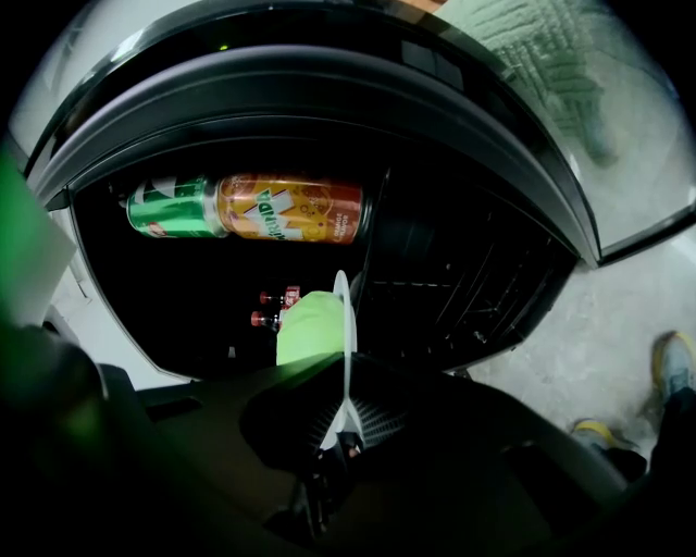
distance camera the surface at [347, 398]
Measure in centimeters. ~9.7 centimeters.
